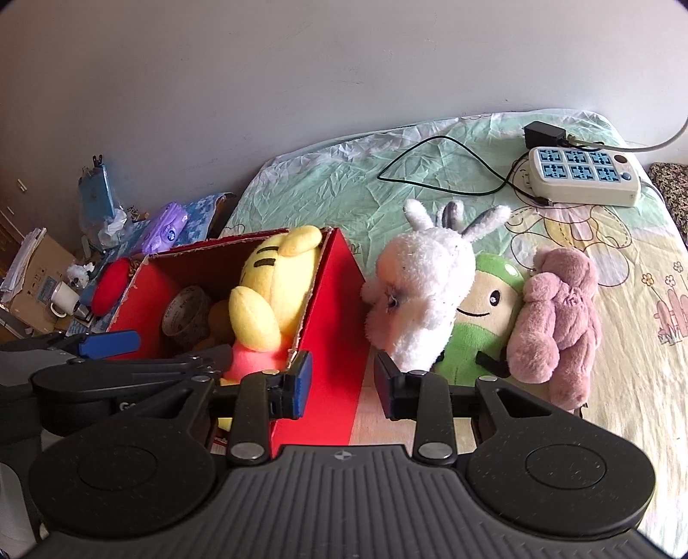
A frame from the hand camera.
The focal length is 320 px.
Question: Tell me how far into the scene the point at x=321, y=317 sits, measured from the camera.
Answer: approx. 23.4 centimetres

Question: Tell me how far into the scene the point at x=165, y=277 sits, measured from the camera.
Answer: approx. 40.4 centimetres

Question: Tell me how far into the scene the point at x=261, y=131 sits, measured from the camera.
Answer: approx. 65.7 centimetres

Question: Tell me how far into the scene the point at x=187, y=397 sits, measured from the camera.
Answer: approx. 7.5 centimetres

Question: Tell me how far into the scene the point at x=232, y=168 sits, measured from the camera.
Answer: approx. 75.7 centimetres

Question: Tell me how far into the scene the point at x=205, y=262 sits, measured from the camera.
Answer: approx. 35.0 centimetres

